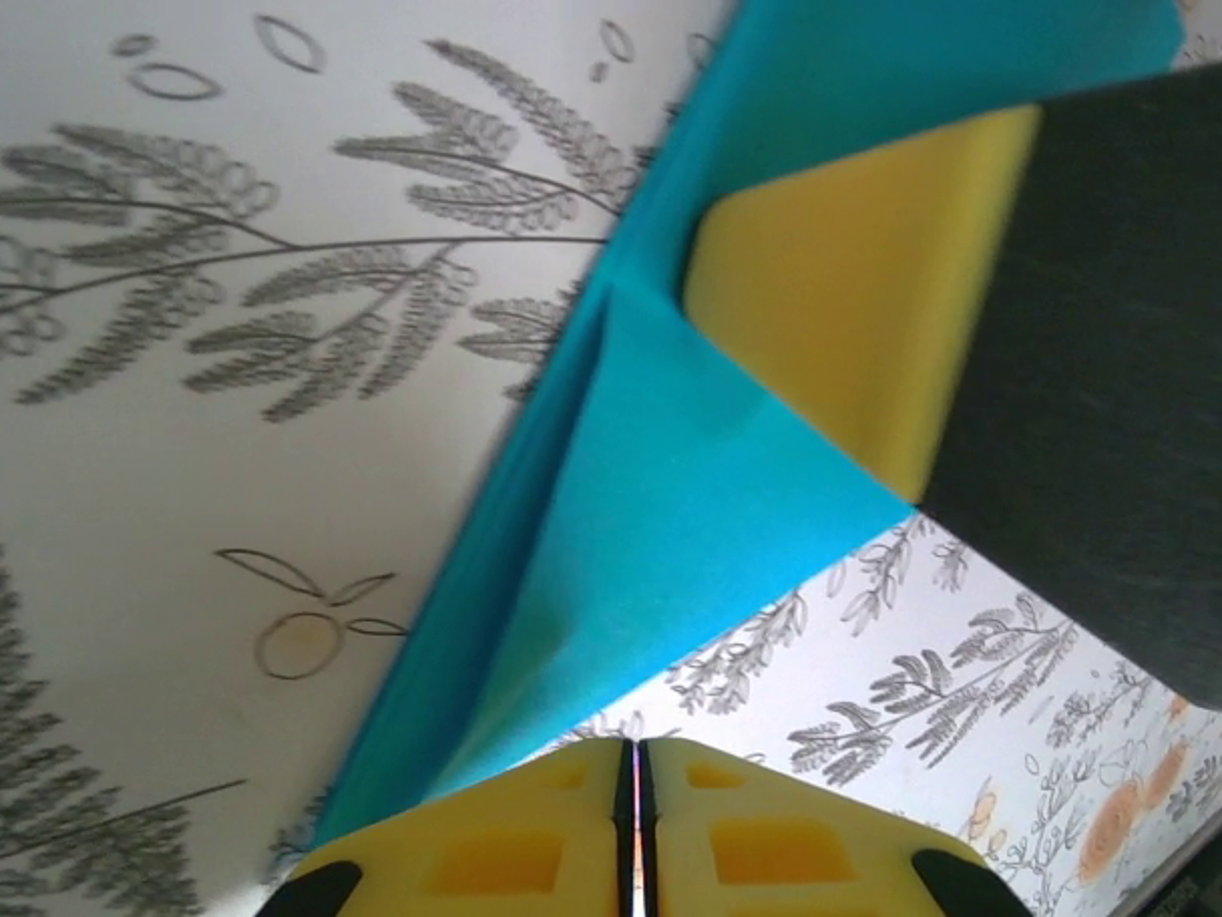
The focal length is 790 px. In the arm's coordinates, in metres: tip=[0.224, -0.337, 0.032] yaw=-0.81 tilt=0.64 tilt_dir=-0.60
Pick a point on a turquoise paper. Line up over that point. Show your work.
Turquoise paper: at (658, 501)
Going straight down, the gripper lands at: (564, 707)
Error right in the picture: about 0.016 m
Error up in the picture: about 0.025 m
Picture right, in the arm's axes = (cos(yaw), sin(yaw)) = (cos(-0.81), sin(-0.81)) = (0.689, -0.724)
Picture up, in the arm's axes = (-sin(yaw), cos(yaw)) = (0.724, 0.689)
Move = error right * picture right + error up * picture up = 0.016 * (0.689, -0.724) + 0.025 * (0.724, 0.689) = (0.029, 0.006) m
New position = tip + move = (0.224, -0.337) + (0.029, 0.006) = (0.253, -0.331) m
Distance to move = sqrt(0.029^2 + 0.006^2) = 0.030 m
Lined up before the move (within 0.02 m)? 0.030 >= 0.02, so no
